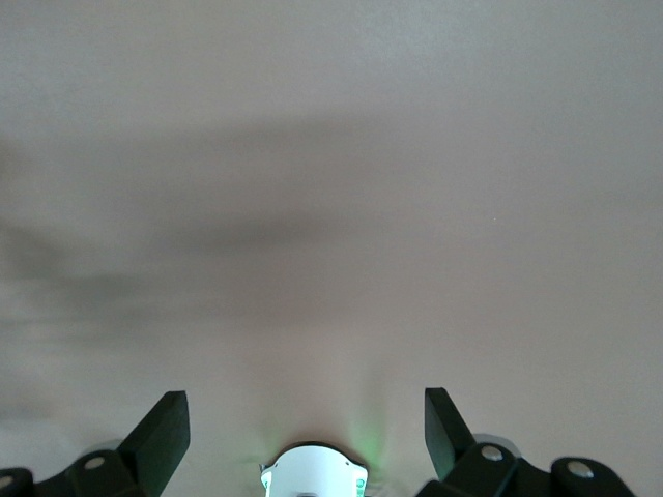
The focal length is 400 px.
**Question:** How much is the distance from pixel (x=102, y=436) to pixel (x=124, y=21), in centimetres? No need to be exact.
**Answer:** 67 centimetres

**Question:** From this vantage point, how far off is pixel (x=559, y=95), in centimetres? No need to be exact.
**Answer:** 46 centimetres.

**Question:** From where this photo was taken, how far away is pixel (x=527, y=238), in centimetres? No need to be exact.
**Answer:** It's roughly 53 centimetres from the lens.

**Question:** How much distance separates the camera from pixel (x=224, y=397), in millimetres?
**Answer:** I'd say 656 millimetres.

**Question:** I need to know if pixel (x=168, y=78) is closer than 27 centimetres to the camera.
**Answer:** No.

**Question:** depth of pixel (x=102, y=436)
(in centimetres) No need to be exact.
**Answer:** Around 70 centimetres.

